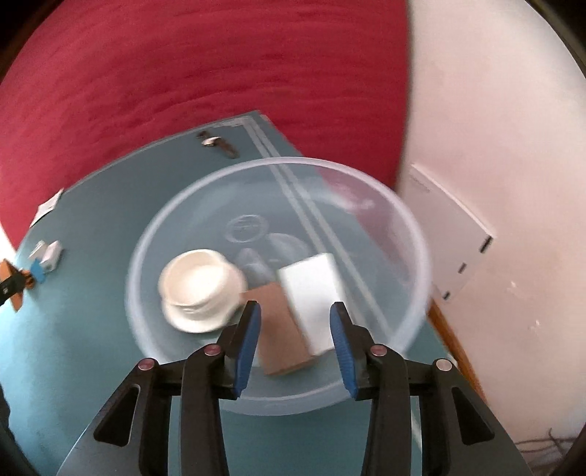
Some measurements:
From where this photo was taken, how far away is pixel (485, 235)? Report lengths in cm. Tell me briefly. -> Estimated at 46.1 centimeters.
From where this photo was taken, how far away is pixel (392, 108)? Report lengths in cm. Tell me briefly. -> Estimated at 58.4 centimeters.
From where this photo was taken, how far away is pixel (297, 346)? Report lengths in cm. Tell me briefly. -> Estimated at 12.0 centimeters.
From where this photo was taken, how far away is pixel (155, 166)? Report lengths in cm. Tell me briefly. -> Estimated at 34.4 centimeters.
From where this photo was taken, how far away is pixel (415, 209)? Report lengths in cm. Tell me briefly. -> Estimated at 75.3 centimeters.
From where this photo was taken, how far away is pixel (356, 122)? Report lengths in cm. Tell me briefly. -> Estimated at 59.3 centimeters.
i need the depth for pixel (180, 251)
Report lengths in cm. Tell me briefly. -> 19.0 centimeters or so.
